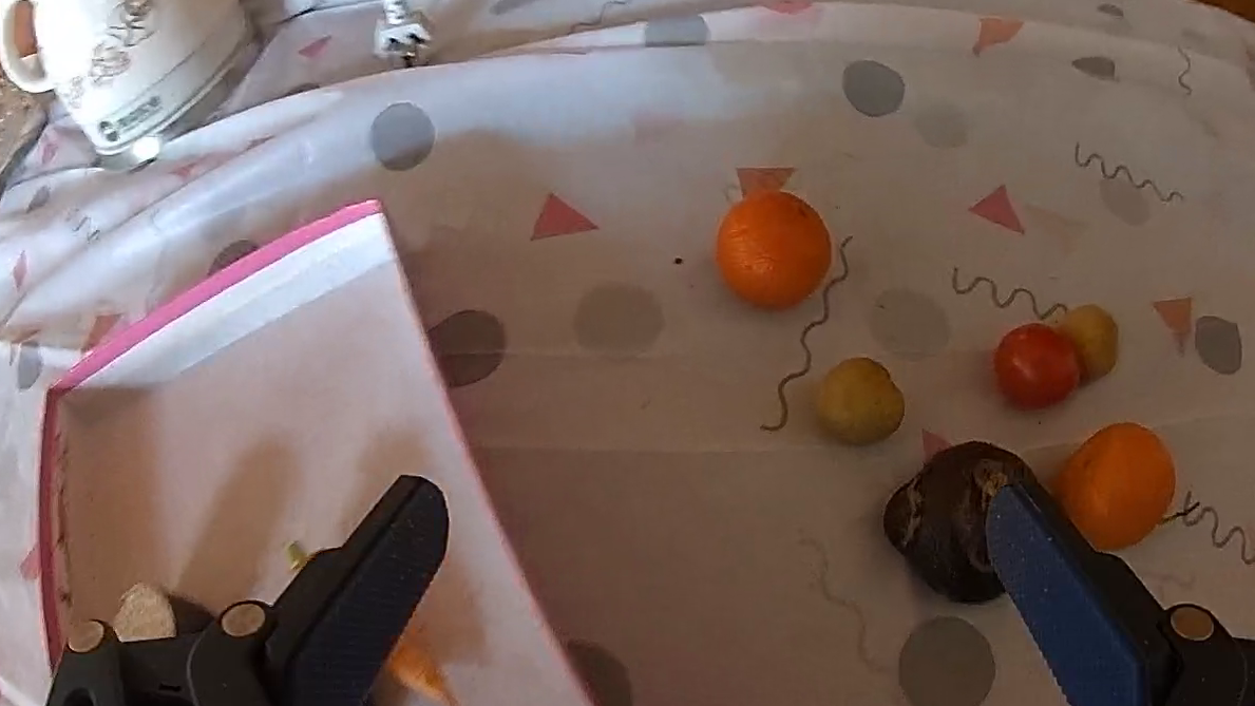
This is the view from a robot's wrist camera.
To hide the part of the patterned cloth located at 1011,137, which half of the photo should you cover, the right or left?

right

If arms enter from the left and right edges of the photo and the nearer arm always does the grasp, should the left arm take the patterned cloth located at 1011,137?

no

